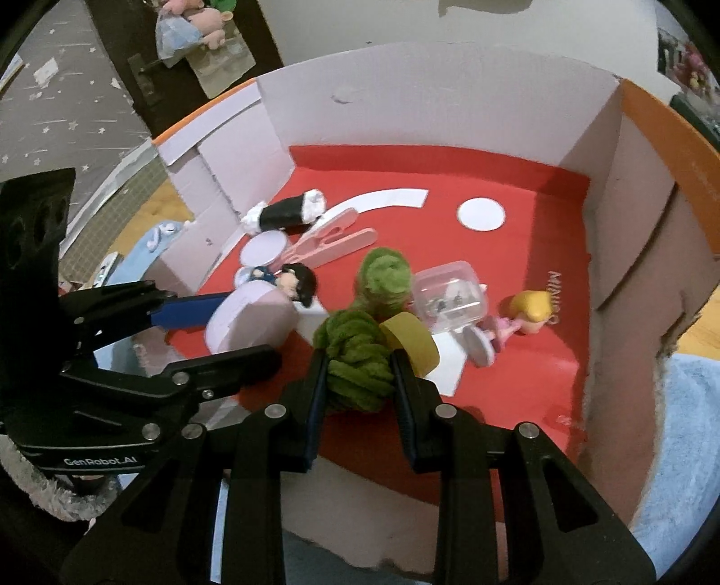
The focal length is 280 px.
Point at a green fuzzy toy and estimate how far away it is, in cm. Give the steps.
Position in the image: (361, 378)
Edges: (328, 368), (390, 353)
Span in the image = sqrt((390 - 328)**2 + (368 - 353)**2) = 64 px
Physical span ~ 2.5 cm
Distance from the camera = focal length * physical span / span in the image = 280 * 2.5 / 64 = 10.9 cm
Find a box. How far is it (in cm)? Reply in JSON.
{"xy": [396, 147], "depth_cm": 19.5}
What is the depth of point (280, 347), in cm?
14.8
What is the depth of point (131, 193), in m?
0.733
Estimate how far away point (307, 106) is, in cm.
19.5
